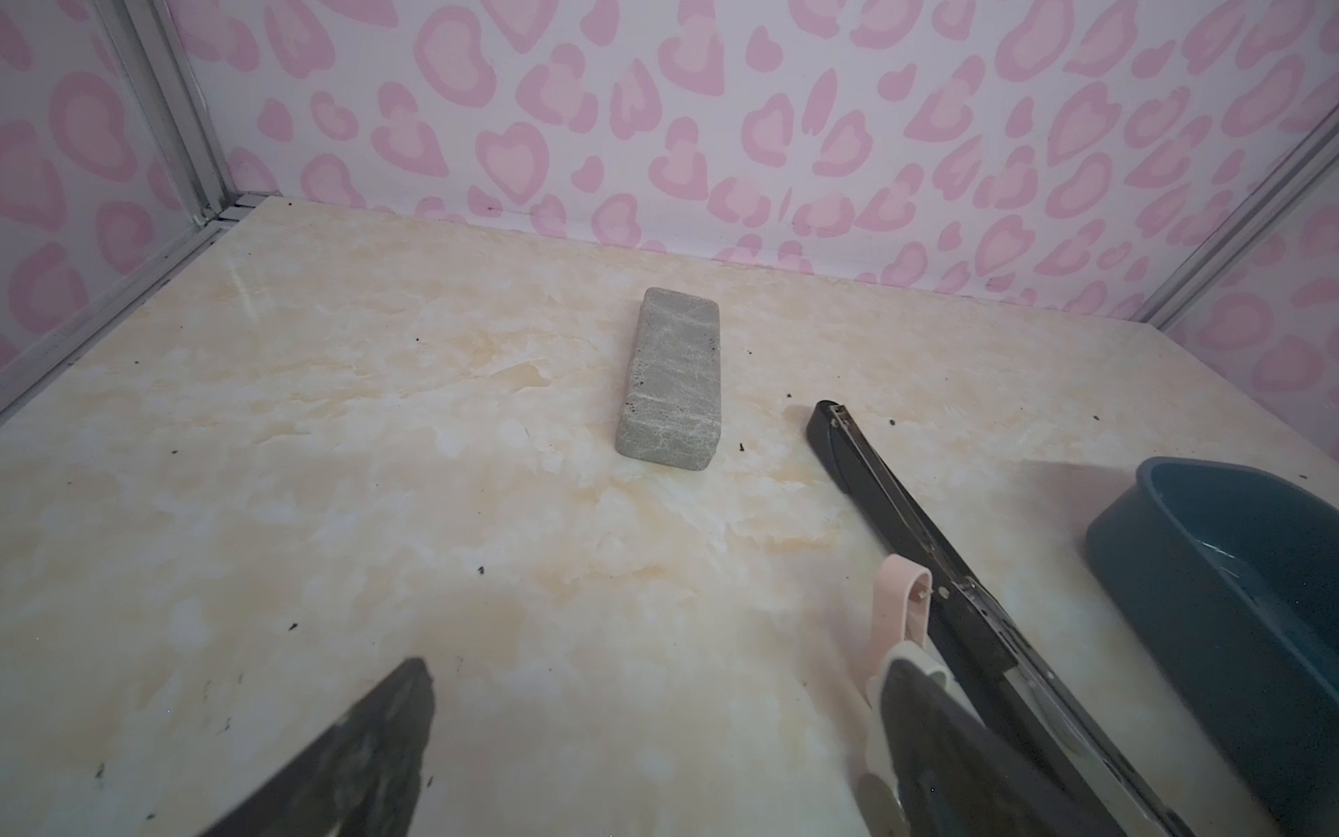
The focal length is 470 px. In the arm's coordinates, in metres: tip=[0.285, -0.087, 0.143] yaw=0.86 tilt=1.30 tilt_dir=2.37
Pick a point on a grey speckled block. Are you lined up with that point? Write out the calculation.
Grey speckled block: at (671, 405)
Where the gripper would land if it went straight down: (580, 825)
Offset right in the picture ≈ 0.036 m
Offset up in the picture ≈ 0.196 m
Picture right, in the arm's axes = (cos(yaw), sin(yaw)) = (cos(0.86), sin(0.86)) = (0.652, 0.758)
Picture up, in the arm's axes = (-sin(yaw), cos(yaw)) = (-0.758, 0.652)
Move = offset right * picture right + offset up * picture up = 0.036 * (0.652, 0.758) + 0.196 * (-0.758, 0.652) = (-0.125, 0.155) m
New position = tip + move = (0.285, -0.087) + (-0.125, 0.155) = (0.160, 0.068) m
Length of the move = sqrt((-0.125)^2 + 0.155^2) = 0.199 m
Lined up (within 0.02 m)? 0.199 >= 0.02, so no
